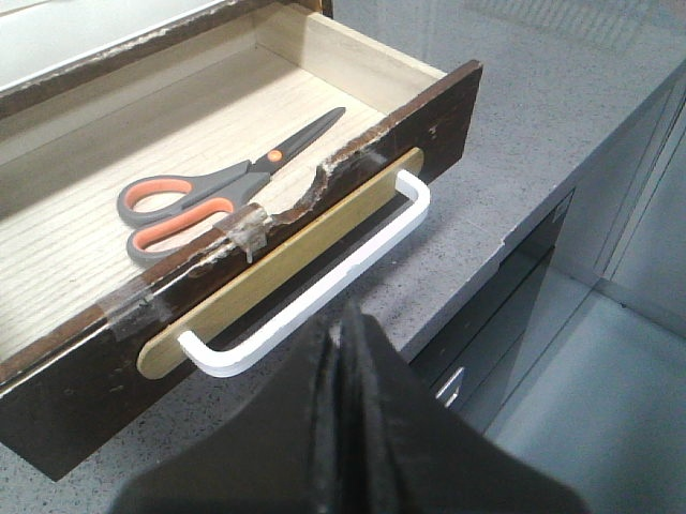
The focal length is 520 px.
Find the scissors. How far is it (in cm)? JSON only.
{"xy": [225, 190], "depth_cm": 34.0}
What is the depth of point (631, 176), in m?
0.939
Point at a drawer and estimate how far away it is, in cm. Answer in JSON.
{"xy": [196, 95], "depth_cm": 42.4}
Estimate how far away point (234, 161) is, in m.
0.372
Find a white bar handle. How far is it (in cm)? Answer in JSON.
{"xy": [229, 363], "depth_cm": 23.1}
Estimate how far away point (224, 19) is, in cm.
35.4
